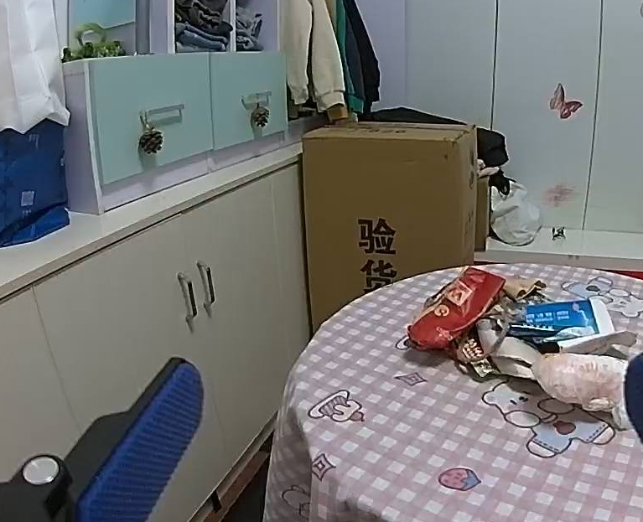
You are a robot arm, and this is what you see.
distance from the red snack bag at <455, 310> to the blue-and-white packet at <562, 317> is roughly 12.2 centimeters
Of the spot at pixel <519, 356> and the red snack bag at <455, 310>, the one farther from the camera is the red snack bag at <455, 310>.
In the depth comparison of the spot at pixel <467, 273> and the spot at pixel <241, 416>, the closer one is the spot at pixel <467, 273>.
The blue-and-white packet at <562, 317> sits 52.4 centimeters from the camera.
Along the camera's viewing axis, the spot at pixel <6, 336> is 64.0 centimeters out.
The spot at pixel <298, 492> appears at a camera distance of 55.7 centimeters.
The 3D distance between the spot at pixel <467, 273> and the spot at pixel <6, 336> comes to 63.7 centimeters.
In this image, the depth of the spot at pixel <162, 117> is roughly 103.9 centimeters.
